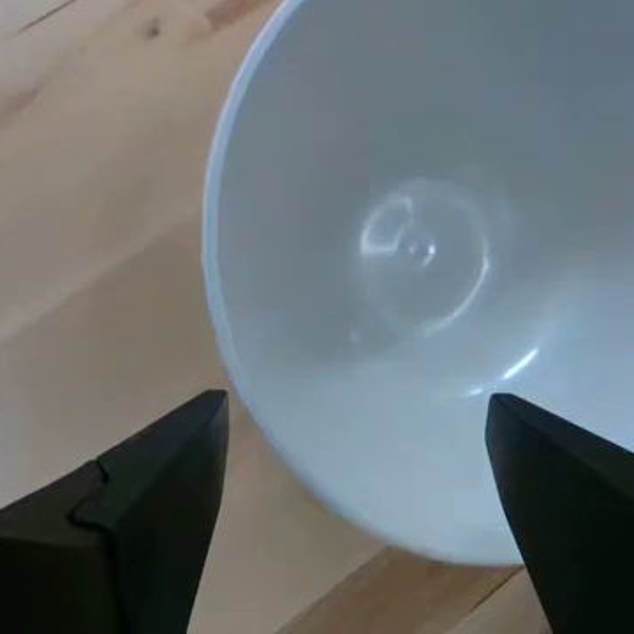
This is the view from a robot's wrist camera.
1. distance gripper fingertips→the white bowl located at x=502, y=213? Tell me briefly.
112 mm.
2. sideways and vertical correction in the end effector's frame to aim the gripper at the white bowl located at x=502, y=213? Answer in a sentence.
It's 52 mm to the right and 24 mm up.
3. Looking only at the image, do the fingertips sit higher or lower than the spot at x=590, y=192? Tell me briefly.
The fingertips are lower in the image.
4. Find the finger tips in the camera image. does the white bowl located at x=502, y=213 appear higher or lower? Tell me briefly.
The white bowl located at x=502, y=213 is higher in the camera image.
